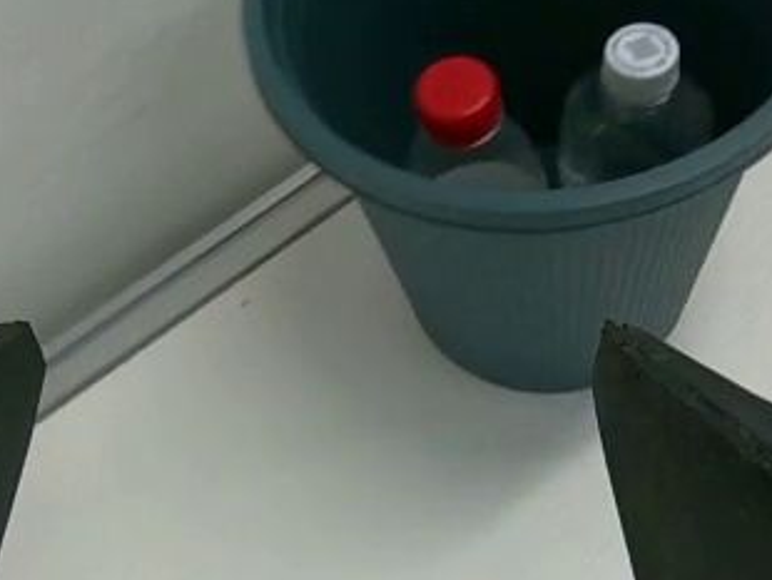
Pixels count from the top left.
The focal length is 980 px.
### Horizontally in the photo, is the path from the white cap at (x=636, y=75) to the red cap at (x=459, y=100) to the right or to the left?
Left.

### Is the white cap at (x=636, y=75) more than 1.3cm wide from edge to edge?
Yes.

